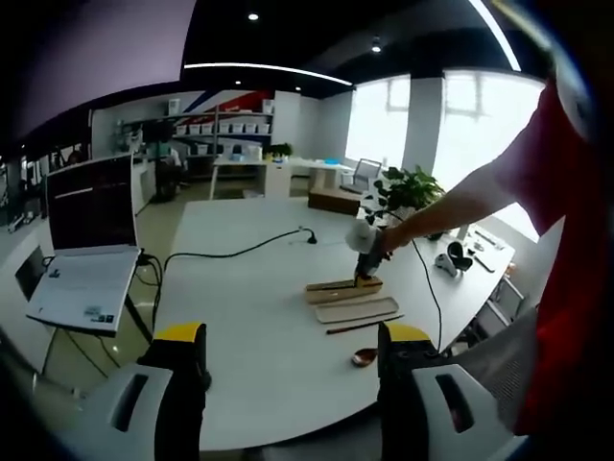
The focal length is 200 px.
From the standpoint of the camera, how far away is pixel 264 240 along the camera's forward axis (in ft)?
2.535

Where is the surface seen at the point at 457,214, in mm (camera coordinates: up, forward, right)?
(35, 316, 312)

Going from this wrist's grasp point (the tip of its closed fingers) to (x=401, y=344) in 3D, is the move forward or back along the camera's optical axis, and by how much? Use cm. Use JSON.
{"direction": "back", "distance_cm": 4.3}

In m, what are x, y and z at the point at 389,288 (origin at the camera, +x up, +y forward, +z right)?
(-0.174, 0.572, 0.273)

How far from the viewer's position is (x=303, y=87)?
5.080 metres

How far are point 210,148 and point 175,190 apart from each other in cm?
187.8

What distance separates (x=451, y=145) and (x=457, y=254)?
7.676ft

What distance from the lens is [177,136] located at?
453.8 centimetres

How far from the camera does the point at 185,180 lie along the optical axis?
4606 mm

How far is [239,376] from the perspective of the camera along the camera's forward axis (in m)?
0.291

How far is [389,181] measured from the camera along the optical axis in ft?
3.684

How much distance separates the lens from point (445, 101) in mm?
1977

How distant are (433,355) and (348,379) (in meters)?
0.329

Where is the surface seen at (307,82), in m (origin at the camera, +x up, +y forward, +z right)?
(4.443, 4.811, 0.190)

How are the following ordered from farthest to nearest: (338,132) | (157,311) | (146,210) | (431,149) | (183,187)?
(338,132) > (183,187) > (146,210) > (431,149) > (157,311)

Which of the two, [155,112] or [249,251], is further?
[155,112]

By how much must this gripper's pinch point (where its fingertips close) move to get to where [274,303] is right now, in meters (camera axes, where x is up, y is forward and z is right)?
(-0.128, 0.359, -0.063)

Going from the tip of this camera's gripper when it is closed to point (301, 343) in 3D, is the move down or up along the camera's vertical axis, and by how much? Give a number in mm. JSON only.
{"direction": "down", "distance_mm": 183}

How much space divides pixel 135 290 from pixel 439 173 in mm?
4016

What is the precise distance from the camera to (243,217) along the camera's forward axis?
95.6 centimetres

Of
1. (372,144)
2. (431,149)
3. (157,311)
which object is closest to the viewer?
(157,311)

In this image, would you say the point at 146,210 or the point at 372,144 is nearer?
the point at 146,210

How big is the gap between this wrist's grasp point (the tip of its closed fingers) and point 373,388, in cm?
32.3

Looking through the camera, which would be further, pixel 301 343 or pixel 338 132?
pixel 338 132

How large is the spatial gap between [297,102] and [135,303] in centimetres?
611.4

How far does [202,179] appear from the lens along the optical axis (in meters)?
4.992

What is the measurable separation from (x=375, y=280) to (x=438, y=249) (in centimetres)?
56.7
